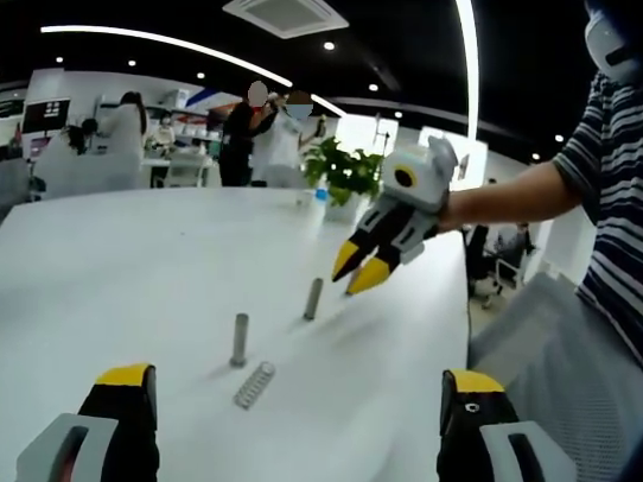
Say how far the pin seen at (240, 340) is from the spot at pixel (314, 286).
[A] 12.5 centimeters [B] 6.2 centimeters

A

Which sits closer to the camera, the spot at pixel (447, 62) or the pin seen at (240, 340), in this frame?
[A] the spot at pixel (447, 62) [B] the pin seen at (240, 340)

B

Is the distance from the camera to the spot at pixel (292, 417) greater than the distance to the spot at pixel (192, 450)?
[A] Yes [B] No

A

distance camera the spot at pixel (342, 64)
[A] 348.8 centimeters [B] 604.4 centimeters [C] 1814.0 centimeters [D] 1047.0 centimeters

A

